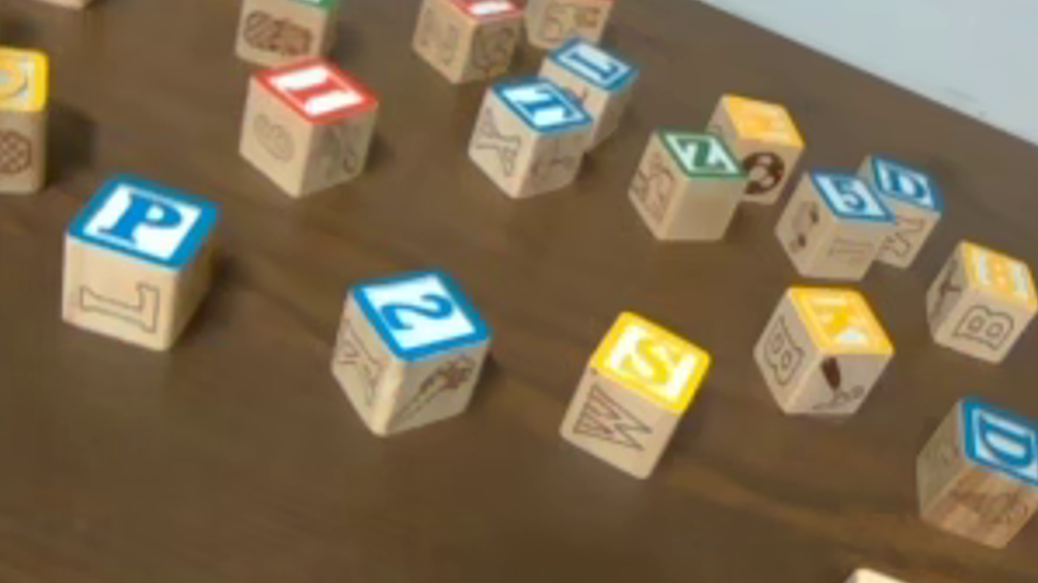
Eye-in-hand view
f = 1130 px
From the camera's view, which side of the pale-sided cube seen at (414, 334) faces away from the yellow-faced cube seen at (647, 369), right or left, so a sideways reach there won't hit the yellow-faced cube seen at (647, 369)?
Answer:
left
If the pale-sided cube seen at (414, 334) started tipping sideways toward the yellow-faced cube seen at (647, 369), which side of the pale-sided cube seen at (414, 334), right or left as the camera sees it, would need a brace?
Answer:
right
